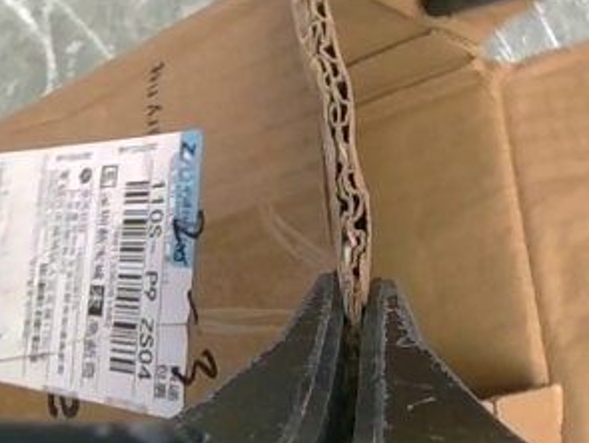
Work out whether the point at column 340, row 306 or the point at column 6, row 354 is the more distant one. The point at column 6, row 354.
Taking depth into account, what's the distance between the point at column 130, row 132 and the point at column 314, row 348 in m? About 0.134 metres.
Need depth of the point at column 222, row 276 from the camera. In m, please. About 0.183 metres.
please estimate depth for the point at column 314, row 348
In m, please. About 0.106 metres.
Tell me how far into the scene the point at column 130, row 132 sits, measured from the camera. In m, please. About 0.224 metres.
